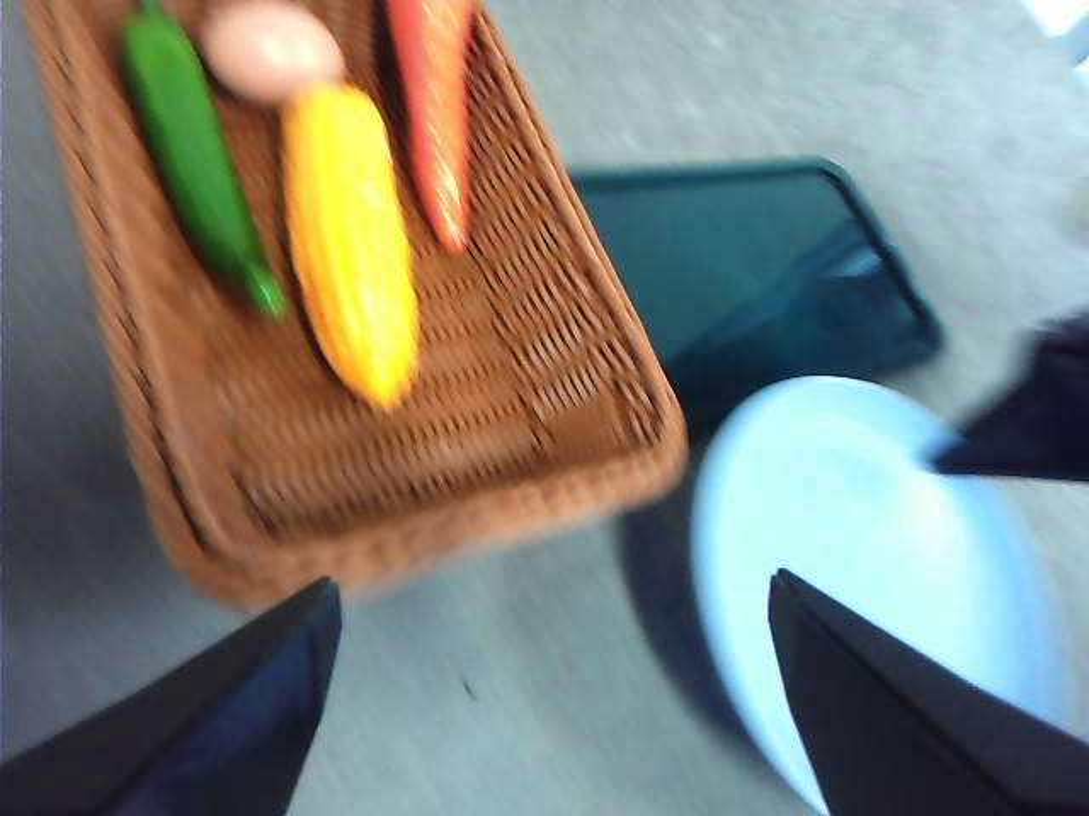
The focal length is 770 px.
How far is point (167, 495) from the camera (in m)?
0.229
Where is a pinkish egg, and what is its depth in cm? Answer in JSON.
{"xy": [274, 45], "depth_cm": 33.7}
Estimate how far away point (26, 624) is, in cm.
25.4
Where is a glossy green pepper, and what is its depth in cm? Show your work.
Position in the image: (196, 153)
Edge pixels: (160, 176), (229, 152)
Size in pixels = sqrt((229 - 160)**2 + (176 - 152)**2) = 73 px
True size ~ 2.9 cm
Distance = focal length * true size / size in pixels = 770 * 2.9 / 73 = 30.6 cm
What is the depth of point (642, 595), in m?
0.350
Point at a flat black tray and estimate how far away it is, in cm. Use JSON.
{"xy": [749, 274], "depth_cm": 47.4}
